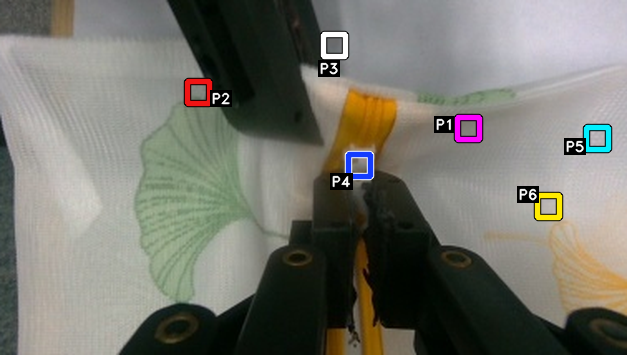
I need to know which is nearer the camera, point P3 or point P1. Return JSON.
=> {"value": "point P1"}
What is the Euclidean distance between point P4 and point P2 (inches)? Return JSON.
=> {"value_in": 2.5}
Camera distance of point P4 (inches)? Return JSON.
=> {"value_in": 3.8}
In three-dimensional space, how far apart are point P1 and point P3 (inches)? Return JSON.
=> {"value_in": 2.2}
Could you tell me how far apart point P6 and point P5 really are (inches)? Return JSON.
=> {"value_in": 1.2}
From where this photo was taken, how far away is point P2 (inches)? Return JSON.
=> {"value_in": 4.8}
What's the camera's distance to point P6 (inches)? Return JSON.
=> {"value_in": 4.8}
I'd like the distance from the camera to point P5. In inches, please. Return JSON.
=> {"value_in": 4.8}
